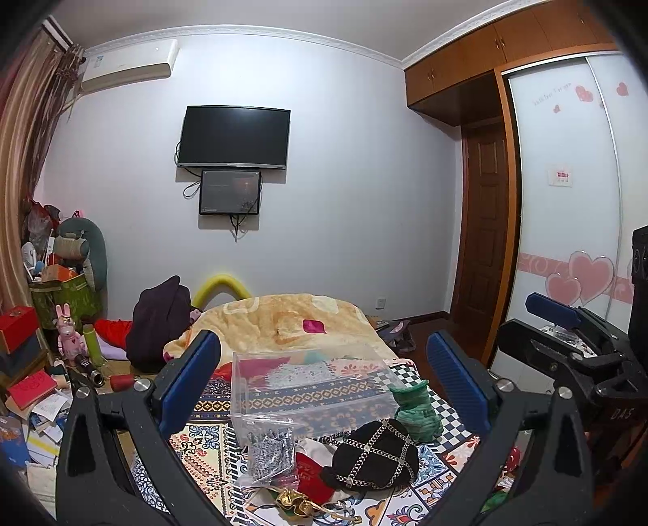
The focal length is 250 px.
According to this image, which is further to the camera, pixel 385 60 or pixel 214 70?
pixel 385 60

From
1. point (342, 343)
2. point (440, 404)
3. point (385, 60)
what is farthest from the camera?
point (385, 60)

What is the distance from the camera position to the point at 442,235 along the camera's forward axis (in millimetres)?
2247

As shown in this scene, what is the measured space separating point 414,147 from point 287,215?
1294 mm

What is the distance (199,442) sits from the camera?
0.858 feet

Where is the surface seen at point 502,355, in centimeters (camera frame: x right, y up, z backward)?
(109.8, -57.7, -116.7)

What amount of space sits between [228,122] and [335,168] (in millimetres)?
843

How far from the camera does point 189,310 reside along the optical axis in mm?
932

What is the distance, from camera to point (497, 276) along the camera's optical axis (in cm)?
178.1

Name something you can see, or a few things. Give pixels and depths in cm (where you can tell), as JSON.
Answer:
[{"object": "small gold pouch", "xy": [294, 504]}, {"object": "clear plastic box", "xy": [308, 389]}, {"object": "green knitted pouch", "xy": [417, 411], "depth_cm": 29.0}, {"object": "wardrobe", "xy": [567, 202]}, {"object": "dark garment", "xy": [160, 320], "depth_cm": 77.2}, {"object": "red pouch", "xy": [312, 471], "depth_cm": 21.2}]

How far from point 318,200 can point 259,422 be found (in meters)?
1.623

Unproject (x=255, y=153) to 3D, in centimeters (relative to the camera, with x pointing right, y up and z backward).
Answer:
(-44.9, 70.7, -147.2)

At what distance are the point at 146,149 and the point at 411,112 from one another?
2.207 m

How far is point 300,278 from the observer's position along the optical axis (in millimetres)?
1809

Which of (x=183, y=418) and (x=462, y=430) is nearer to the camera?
(x=183, y=418)

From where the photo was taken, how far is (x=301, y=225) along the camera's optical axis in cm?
174.2

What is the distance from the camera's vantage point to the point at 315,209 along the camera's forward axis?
1.759 meters

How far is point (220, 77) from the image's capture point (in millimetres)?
1316
